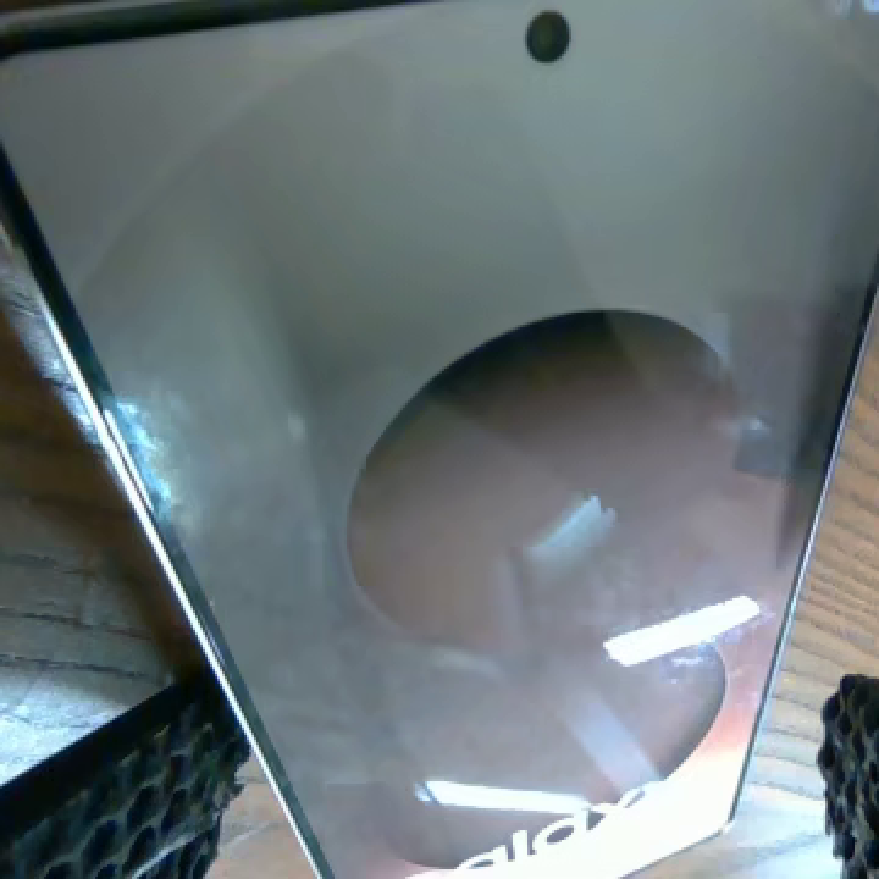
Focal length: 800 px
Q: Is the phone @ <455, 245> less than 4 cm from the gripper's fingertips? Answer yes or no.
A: no
